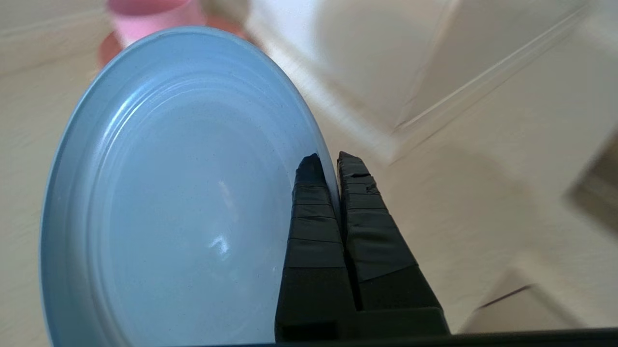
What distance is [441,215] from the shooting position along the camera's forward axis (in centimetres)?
35.4

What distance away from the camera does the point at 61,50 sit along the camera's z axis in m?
0.446

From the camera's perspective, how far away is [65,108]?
0.392 meters

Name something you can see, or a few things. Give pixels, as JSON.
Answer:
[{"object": "plate", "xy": [178, 193]}]
